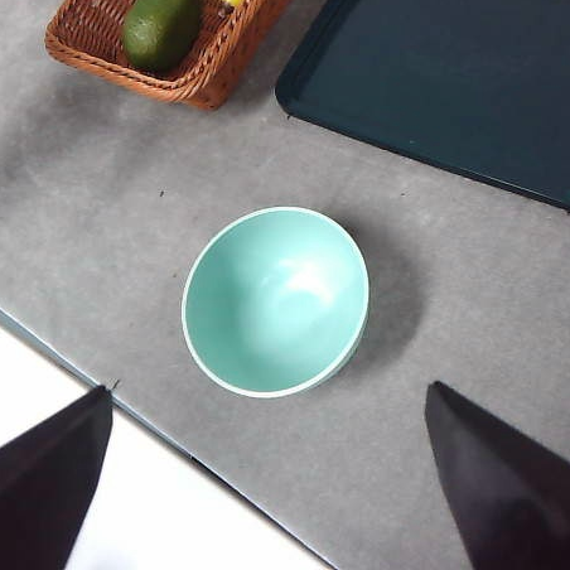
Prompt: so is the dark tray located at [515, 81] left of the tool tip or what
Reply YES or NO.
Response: NO

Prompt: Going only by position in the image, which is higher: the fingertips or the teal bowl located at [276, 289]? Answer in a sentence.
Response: The teal bowl located at [276, 289] is higher in the image.

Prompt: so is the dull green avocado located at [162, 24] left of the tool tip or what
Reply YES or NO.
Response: YES

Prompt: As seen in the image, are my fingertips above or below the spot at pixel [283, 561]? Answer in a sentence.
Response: In the image, the fingertips are above the spot at pixel [283, 561].

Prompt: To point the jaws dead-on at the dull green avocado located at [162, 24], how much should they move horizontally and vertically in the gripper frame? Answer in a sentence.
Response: Move 87 mm left and 87 mm up.

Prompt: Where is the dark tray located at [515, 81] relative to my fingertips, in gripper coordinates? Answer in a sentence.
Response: You'd move 169 mm right, 48 mm up and 308 mm forward.

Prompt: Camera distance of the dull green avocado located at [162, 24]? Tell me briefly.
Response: Maybe 465 mm.

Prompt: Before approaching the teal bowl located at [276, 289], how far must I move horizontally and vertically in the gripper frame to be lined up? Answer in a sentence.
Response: You'd move 5 mm right and 87 mm down.

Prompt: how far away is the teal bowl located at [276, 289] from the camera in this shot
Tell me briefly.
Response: Close to 398 mm.

